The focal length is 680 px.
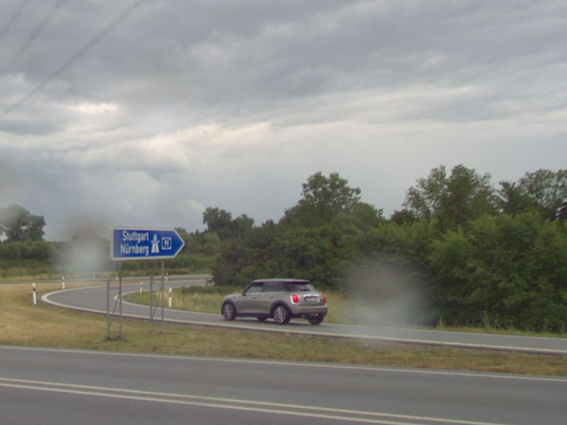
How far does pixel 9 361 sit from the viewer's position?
10800 millimetres

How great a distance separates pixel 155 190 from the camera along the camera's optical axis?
54.1 ft

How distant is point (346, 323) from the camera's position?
71.7 ft

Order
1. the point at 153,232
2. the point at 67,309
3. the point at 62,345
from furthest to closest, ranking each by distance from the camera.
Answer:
the point at 67,309
the point at 153,232
the point at 62,345

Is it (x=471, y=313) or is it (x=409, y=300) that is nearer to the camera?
(x=471, y=313)

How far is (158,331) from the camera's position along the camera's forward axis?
1799 centimetres

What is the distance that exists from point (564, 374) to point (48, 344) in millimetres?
10124

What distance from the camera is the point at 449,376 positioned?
1018 cm

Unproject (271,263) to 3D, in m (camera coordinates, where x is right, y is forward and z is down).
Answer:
(-1.30, 68.18, 4.89)

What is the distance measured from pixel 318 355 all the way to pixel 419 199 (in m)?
67.0

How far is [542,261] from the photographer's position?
122 feet

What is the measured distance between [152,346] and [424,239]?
30.6m

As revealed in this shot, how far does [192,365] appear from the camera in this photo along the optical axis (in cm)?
1090

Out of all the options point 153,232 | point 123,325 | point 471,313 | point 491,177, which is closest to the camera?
point 153,232

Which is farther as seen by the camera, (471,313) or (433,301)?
(433,301)

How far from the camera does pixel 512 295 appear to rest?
36.5 meters

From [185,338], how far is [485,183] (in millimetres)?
68020

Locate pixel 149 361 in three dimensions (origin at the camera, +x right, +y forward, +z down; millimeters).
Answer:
(-2251, 11289, 2465)

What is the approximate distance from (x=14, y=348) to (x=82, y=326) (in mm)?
7153

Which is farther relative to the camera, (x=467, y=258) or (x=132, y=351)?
(x=467, y=258)

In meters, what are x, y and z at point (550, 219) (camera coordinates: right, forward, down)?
(14.12, 40.90, 0.48)

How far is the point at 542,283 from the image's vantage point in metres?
36.8

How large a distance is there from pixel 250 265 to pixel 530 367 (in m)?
59.9
